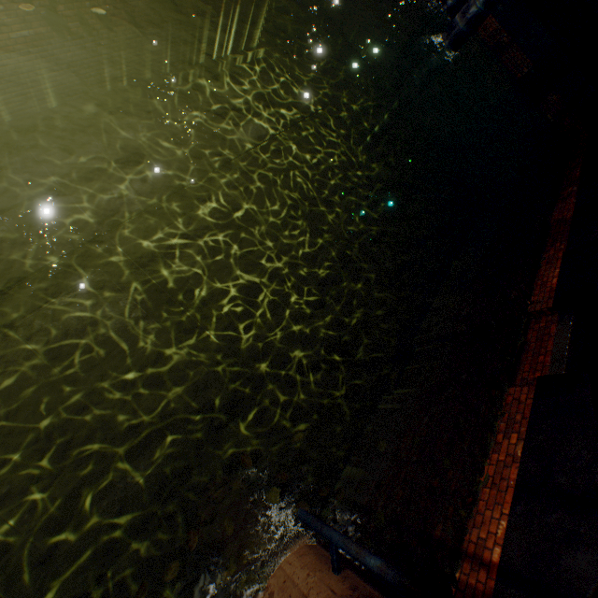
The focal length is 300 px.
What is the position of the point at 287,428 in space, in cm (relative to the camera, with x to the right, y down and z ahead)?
(-27, 297, 686)

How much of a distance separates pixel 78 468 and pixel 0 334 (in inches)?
113

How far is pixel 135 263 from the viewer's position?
6.89 meters

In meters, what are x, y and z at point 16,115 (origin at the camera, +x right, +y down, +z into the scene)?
(-5.57, -3.62, 5.89)

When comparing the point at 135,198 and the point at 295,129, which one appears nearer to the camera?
the point at 135,198

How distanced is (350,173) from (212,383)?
9.07m

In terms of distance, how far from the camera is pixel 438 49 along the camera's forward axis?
8641mm

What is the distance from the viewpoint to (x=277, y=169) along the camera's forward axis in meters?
9.66

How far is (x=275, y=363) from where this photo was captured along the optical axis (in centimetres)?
753

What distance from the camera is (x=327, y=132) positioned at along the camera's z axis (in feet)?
37.8

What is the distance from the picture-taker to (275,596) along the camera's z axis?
2.46 meters

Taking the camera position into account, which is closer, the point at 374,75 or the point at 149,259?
the point at 149,259

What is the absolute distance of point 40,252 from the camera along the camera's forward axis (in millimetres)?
6074

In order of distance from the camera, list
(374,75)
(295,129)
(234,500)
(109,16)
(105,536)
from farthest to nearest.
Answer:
(374,75) → (295,129) → (109,16) → (105,536) → (234,500)

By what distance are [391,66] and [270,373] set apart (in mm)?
11854

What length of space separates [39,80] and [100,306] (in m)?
4.47

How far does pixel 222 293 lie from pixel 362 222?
5799 millimetres

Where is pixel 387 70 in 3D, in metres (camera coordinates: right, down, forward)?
(3.34, -8.63, 11.30)

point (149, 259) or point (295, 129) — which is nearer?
point (149, 259)

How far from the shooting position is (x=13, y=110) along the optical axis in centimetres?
579

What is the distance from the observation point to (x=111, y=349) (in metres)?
6.30

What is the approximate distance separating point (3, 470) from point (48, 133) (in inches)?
258

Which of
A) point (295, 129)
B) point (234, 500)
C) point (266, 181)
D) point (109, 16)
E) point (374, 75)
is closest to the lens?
point (234, 500)
